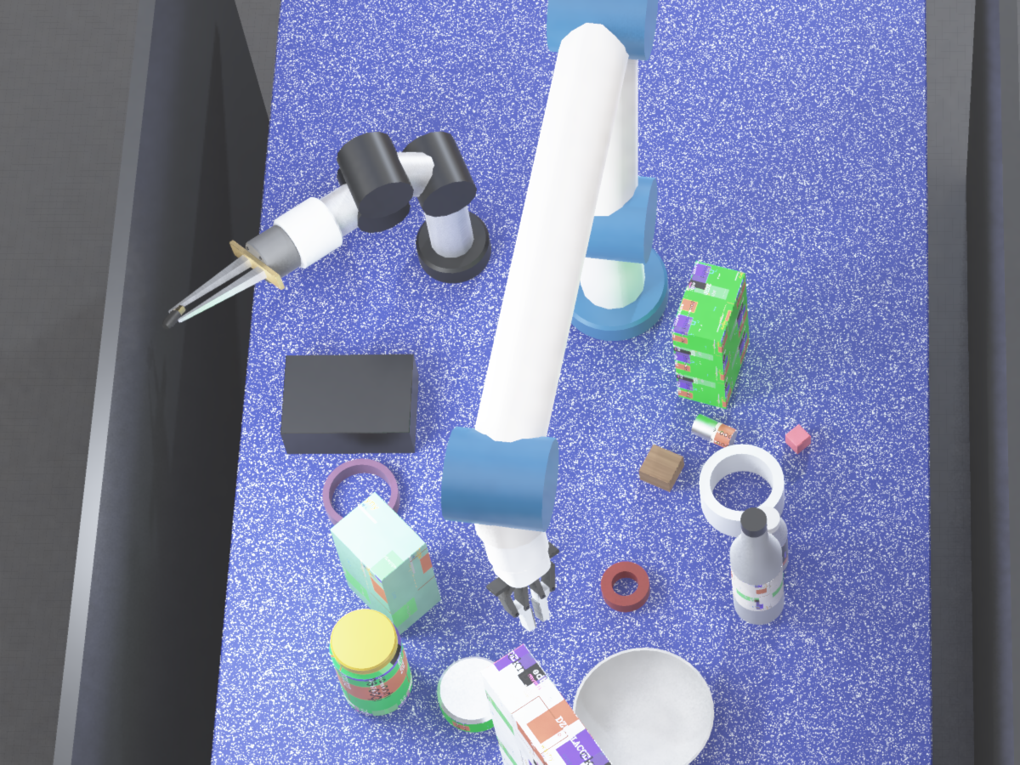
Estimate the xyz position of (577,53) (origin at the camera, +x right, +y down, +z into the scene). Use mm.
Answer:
(76, -368, 3918)

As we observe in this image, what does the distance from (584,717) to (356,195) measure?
673 millimetres

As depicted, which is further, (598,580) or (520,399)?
(598,580)

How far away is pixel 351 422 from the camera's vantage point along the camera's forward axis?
4.233 meters

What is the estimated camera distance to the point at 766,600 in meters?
4.069

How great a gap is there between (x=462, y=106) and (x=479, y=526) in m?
0.831

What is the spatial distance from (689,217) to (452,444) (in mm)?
718

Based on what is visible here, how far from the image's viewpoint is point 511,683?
3.804 m

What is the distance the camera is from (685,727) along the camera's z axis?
407.1cm

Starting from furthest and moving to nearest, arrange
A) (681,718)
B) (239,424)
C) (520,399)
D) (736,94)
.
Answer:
(239,424), (736,94), (681,718), (520,399)

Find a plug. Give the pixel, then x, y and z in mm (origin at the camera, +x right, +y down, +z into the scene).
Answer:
[172, 317], at (-411, -79, 4263)

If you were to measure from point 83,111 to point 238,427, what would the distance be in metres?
0.750

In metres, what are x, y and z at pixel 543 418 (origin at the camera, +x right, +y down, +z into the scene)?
(0.037, 0.039, 3.819)

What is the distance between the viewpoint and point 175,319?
426.5 cm

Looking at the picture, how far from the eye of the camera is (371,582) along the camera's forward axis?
4067 mm

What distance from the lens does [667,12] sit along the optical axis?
14.867ft

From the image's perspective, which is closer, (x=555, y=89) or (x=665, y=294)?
(x=555, y=89)

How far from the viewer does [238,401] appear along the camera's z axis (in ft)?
16.019
